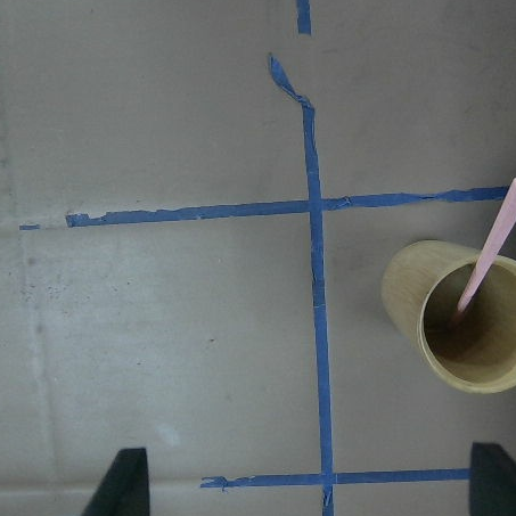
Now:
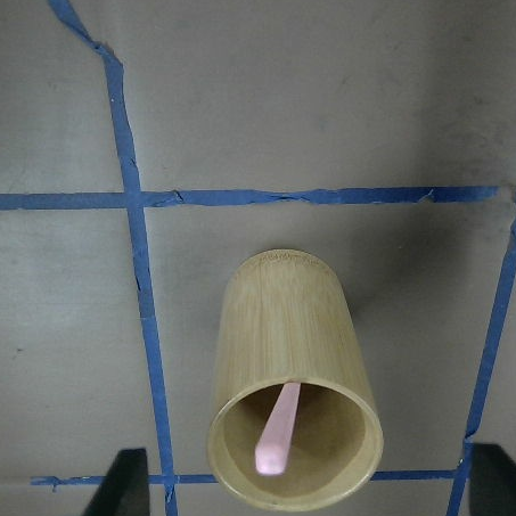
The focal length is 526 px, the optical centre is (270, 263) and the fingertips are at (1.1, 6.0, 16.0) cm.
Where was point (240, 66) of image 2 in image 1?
[394, 105]
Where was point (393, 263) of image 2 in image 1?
out of view
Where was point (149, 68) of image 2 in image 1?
[332, 111]
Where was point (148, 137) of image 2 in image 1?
[329, 158]
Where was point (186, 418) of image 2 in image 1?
[346, 408]
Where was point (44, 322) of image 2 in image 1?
[236, 313]
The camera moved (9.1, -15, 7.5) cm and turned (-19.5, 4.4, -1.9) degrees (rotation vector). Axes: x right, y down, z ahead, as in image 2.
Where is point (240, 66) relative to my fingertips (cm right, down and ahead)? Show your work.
Match in image 1: (394, 105)
Lens distortion: small
With the camera's turn undone = (394, 105) rotated by (19.5, -4.4, 1.9) degrees = (380, -112)
Shift in y = -112 − 66 = -178 px
Pixels from centre = -112 − 263 = -375 px
Depth = (focal length × move down − pixels from centre × move ahead) / shift = (526 × (-15) − (-375) × 7.5) / (-178) = (-7890 − (-2812.5)) / (-178) = -5077.5 / (-178) = 28.5 cm
Right of the camera = (x − centre x) × depth / focal length = (240 − 270) × 28.5 / 526 = -1.6 cm
Down from the camera = (y − centre y) × depth / focal length = (66 − 263) × 28.5 / 526 = -10.7 cm
Offset = (right, down, depth) − fingertips = (-1.6, -10.7, 28.5) − (1.1, 6.0, 16.0) = (-2.7, -16.7, 12.5) cm
If I closed now, would that point be between the fingertips? no
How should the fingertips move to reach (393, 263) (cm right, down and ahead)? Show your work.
Match in image 1: out of view, so can't triangulate
Estimated depth ≈ 34.0 cm
Right of the camera = (x − centre x) × depth / focal length = (393 − 270) × 34.0 / 526 = 8.0 cm
Down from the camera = (y − centre y) × depth / focal length = (263 − 263) × 34.0 / 526 = 0.0 cm
Offset = (right, down, depth) − fingertips = (8.0, 0.0, 34.0) − (1.1, 6.0, 16.0) = (6.9, -6.0, 18.0) cm
If I closed now, would that point be between the fingertips? no
